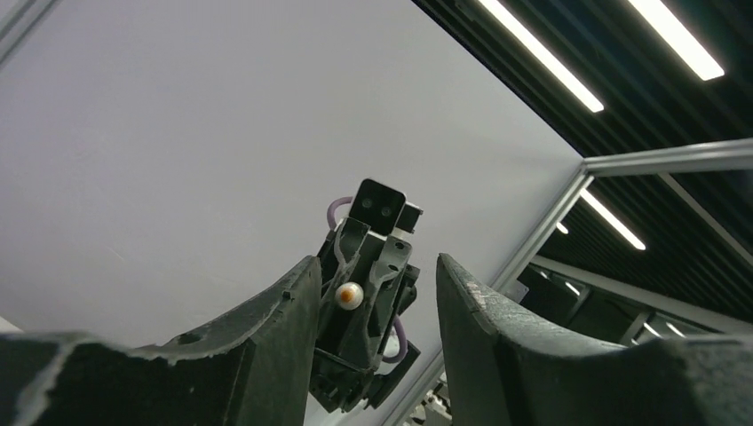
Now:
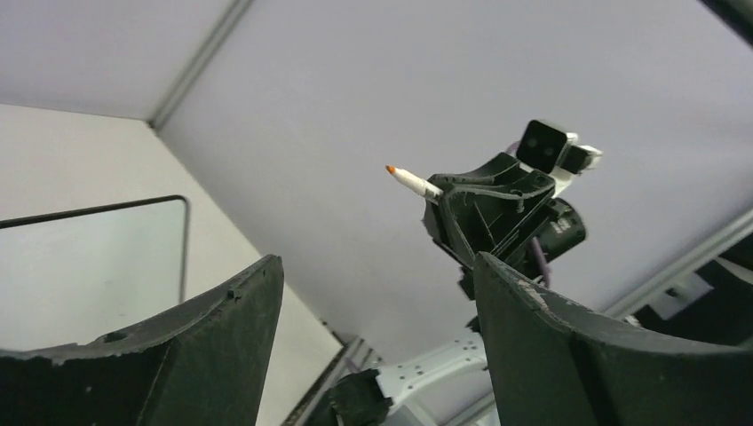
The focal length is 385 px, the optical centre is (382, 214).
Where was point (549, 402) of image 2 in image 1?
on the gripper
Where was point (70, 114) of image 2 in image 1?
out of view
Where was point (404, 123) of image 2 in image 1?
[238, 179]
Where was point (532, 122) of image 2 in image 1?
[365, 181]
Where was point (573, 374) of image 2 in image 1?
on the gripper
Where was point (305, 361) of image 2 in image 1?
out of view
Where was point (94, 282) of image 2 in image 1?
out of view
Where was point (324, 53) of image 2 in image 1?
[132, 109]
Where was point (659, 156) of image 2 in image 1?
[473, 187]
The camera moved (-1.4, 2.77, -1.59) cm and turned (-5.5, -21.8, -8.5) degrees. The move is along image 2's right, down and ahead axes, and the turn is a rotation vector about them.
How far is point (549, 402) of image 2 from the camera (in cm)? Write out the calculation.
Same point in image 1: it moves with the camera, so can't triangulate
Estimated depth ≈ 8.1 cm
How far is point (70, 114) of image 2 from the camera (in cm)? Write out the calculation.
Same point in image 1: out of view, so can't triangulate
Estimated depth ≈ 72.6 cm
